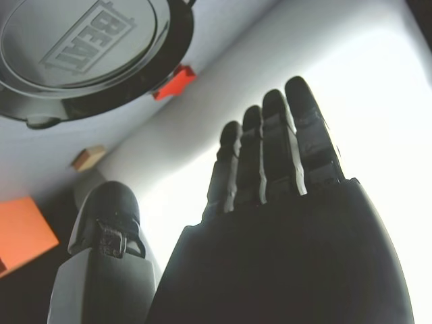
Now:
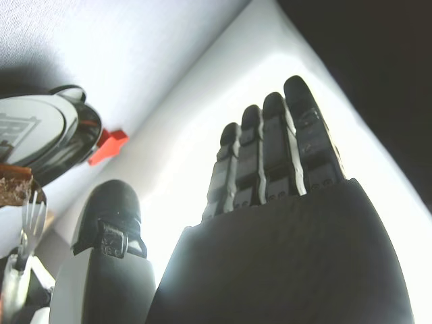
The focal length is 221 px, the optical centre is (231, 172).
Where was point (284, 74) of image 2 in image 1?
[378, 24]
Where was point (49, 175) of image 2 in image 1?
[123, 97]
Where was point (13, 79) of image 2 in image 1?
out of view
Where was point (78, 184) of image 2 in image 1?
[133, 122]
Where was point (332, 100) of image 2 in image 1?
[423, 62]
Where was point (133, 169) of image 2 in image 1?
[188, 115]
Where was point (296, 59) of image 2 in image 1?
[395, 8]
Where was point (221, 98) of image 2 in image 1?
[299, 44]
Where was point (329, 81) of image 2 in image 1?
[424, 40]
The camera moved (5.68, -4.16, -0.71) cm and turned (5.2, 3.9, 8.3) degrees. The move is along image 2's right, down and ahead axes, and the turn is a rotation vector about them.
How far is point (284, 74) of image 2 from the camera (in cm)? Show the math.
Same point in image 1: (378, 24)
Lens distortion: small
Corrected for the turn = (378, 24) rotated by (-5.2, -3.9, -8.3) degrees = (331, 40)
Parallax in x = 331 − 284 = 47 px
Pixels from centre = 331 − 231 = 100 px
Depth = (focal length × move right − pixels from centre × move ahead) ÷ parallax = (221 × 5.68 − 100 × (-0.71)) ÷ 47 = (1255.28 − (-71)) ÷ 47 = 1326.28 ÷ 47 = 28.2 cm
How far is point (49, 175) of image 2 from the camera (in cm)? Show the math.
Same point in image 1: (123, 97)
Lens distortion: small
Corrected for the turn = (123, 97) rotated by (-5.2, -3.9, -8.3) degrees = (98, 134)
Parallax in x = 98 − 49 = 49 px
Pixels from centre = 98 − 231 = -133 px
Depth = (focal length × move right − pixels from centre × move ahead) ÷ parallax = (221 × 5.68 − (-133) × (-0.71)) ÷ 49 = (1255.28 − 94.43) ÷ 49 = 1160.85 ÷ 49 = 23.7 cm
